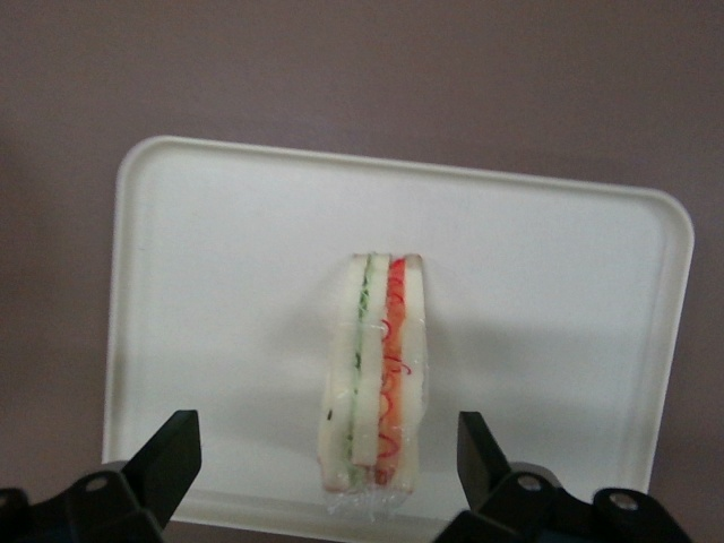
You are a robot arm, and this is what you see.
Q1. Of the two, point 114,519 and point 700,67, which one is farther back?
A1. Point 700,67.

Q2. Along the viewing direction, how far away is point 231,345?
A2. 12.0 in.

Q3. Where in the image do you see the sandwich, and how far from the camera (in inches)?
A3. 376,378, 9.1 in

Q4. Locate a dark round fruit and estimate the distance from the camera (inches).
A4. Dark round fruit not visible.

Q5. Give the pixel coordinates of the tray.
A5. 204,293

